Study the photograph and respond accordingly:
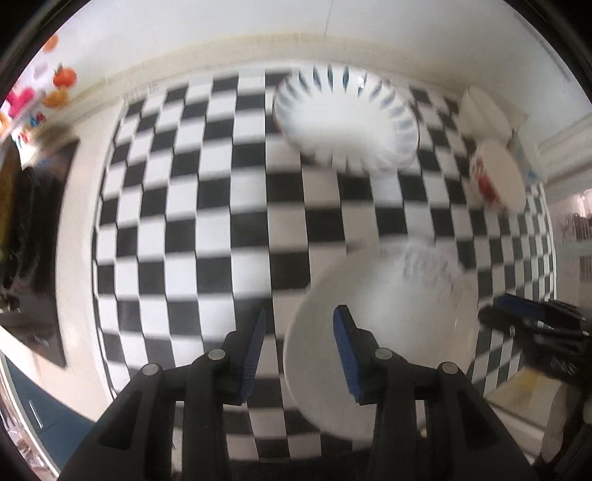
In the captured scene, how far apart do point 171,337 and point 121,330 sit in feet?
0.255

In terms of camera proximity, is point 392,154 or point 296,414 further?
point 392,154

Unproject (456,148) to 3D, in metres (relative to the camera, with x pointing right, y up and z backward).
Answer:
(0.272, 0.177, -0.287)

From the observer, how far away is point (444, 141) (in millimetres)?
285

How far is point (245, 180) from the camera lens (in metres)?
0.243

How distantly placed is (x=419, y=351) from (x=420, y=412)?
0.084 metres

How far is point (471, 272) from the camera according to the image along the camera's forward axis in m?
0.257

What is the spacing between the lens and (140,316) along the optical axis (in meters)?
0.209

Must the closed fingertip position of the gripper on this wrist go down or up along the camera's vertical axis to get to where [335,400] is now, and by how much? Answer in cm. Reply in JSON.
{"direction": "down", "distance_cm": 12.7}

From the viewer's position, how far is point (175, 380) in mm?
65

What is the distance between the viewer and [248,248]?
0.767ft

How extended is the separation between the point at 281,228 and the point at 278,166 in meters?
0.074

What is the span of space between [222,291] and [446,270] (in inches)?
10.37

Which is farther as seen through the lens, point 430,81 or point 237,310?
point 430,81

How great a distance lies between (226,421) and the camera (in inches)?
7.90

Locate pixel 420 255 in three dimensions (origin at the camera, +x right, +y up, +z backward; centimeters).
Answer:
(14.4, -0.3, -23.7)

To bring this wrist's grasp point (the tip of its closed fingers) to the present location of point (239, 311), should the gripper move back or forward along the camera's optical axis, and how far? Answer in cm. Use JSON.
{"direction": "forward", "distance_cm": 9.3}

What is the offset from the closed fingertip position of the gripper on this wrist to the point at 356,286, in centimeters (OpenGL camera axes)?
(6.1, 0.0, -9.6)

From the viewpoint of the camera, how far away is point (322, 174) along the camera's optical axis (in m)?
0.254

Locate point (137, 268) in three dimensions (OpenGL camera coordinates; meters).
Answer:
(-0.186, -0.019, -0.216)

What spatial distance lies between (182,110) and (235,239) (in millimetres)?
212

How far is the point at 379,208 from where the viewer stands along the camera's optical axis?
0.256m

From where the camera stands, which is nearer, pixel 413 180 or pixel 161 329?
pixel 161 329

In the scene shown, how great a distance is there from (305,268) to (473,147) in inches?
15.41

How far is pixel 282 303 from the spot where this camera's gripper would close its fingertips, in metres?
0.101
